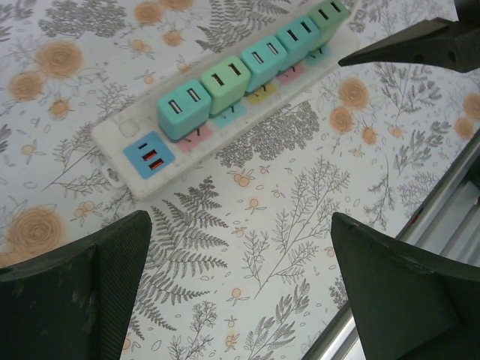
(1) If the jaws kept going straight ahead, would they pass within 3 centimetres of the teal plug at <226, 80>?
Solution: yes
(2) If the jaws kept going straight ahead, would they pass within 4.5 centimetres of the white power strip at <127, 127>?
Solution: no
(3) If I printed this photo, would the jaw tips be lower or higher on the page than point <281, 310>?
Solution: The jaw tips are higher in the photo.
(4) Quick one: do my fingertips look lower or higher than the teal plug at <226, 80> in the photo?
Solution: The fingertips are lower in the photo.
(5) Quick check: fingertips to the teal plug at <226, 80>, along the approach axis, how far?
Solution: That'd be 13.6 centimetres.
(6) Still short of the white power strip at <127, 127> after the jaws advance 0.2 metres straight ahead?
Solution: no
